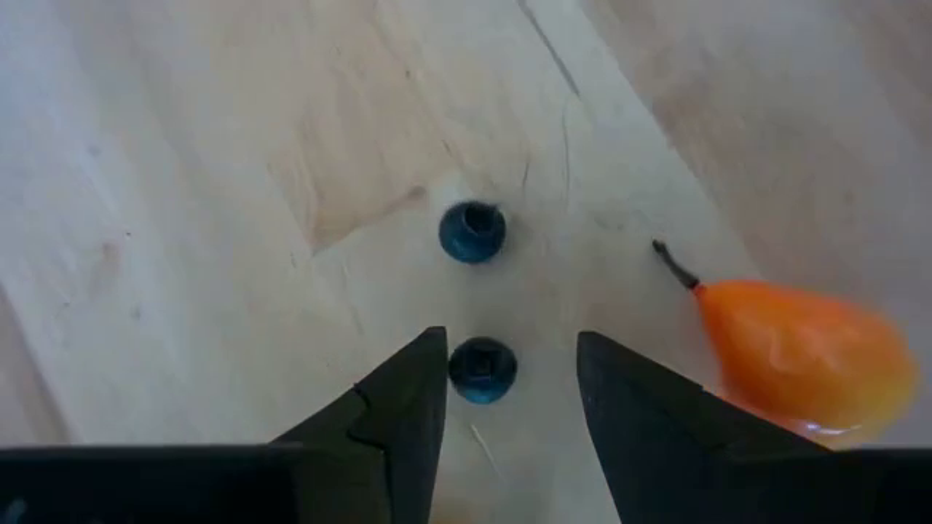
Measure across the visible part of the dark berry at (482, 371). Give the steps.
Actual size ≈ 1.5 cm
Endpoints: (482, 336), (482, 403)
Size in pixels = 403 - 336 = 67 px
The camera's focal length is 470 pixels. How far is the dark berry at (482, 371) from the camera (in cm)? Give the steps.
Depth = focal length * actual size / size in pixels = 470 * 1.5 / 67 = 10.5 cm
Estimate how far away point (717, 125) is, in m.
0.109
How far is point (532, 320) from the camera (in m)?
0.113
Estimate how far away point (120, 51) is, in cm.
13.3
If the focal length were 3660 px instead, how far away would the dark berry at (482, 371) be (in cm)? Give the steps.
Depth = focal length * actual size / size in pixels = 3660 * 1.5 / 67 = 81.9 cm
